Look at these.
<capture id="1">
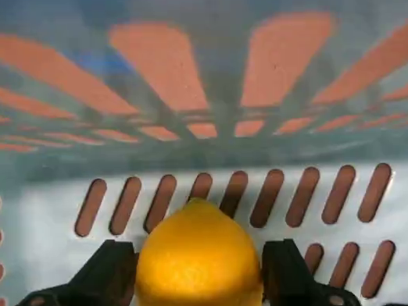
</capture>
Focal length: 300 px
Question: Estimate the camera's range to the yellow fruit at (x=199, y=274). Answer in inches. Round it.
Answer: 5 in

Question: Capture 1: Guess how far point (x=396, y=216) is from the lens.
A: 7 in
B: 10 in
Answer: A

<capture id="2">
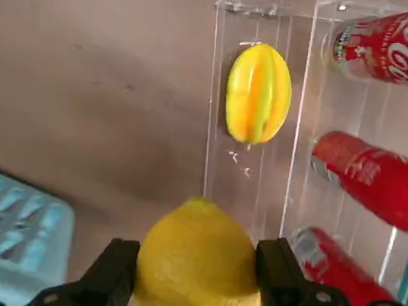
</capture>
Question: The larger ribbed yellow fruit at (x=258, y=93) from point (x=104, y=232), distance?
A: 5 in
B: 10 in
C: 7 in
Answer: B

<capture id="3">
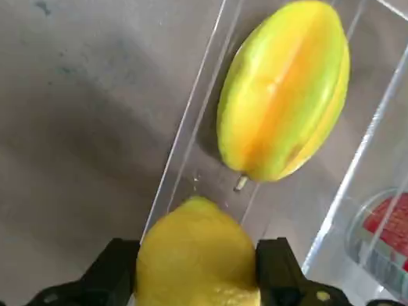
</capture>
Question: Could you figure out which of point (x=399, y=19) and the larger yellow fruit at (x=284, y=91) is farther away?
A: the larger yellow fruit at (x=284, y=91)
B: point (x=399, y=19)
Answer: B

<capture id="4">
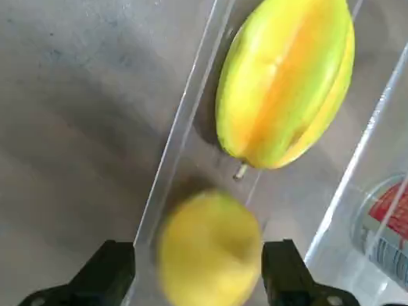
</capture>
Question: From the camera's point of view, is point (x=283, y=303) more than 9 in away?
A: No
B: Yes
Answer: A

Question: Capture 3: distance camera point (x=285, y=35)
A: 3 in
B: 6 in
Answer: B

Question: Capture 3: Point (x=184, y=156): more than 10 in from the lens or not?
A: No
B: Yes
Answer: A

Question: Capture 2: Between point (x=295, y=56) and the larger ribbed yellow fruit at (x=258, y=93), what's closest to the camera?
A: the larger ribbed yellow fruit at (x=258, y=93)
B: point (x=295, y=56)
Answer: A

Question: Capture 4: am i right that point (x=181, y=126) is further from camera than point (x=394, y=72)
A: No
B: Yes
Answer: A

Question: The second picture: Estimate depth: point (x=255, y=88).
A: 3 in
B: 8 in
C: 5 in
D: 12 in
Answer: D

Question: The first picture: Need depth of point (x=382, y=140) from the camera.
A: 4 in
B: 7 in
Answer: B

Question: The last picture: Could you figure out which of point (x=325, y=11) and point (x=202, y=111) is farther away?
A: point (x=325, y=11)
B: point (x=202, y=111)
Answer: B

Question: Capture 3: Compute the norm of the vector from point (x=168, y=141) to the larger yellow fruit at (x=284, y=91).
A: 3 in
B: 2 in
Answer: A

